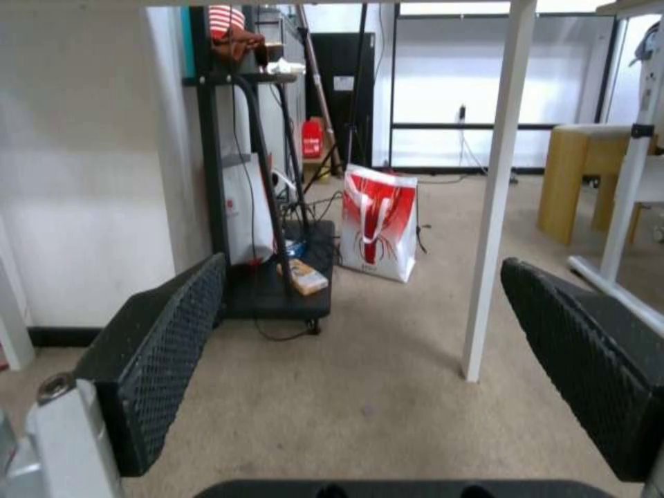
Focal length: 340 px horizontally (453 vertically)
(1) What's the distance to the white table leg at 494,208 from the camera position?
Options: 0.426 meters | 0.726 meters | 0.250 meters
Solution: 0.726 meters
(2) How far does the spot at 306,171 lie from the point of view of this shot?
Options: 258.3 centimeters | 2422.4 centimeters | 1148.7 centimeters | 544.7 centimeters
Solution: 258.3 centimeters
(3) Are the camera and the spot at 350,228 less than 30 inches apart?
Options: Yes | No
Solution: No
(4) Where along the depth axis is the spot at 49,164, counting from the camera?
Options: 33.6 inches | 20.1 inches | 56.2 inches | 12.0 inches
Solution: 33.6 inches
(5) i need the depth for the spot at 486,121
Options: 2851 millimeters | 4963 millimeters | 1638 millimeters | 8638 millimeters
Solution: 2851 millimeters
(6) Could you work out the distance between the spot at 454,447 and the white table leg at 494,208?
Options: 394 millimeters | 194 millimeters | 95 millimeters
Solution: 394 millimeters
